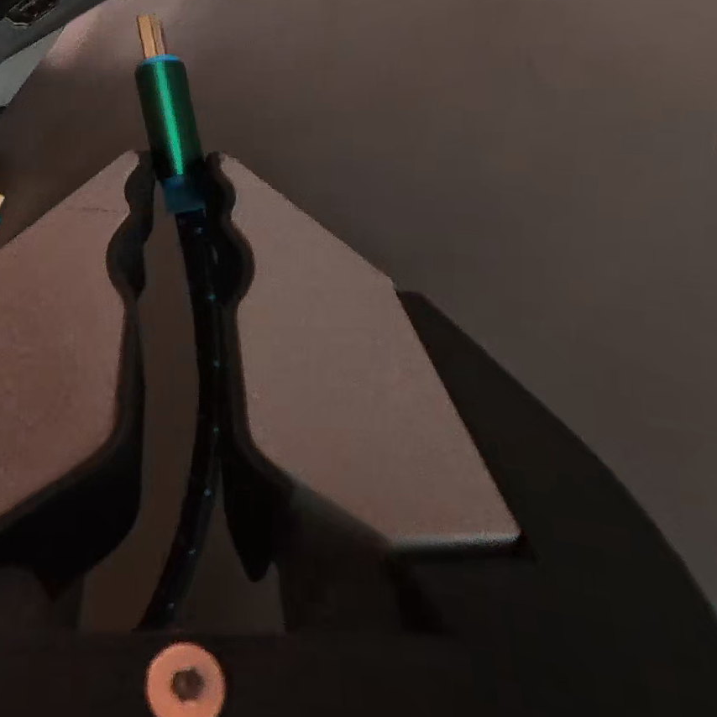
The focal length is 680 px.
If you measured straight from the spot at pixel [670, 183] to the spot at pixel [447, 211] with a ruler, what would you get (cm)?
4.4
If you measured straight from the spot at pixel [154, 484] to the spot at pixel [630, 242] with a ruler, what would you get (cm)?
12.9
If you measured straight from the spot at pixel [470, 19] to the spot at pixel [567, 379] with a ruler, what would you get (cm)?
9.9
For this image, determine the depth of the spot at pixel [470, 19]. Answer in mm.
181
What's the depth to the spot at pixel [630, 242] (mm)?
153
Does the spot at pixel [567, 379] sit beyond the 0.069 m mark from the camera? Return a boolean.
True
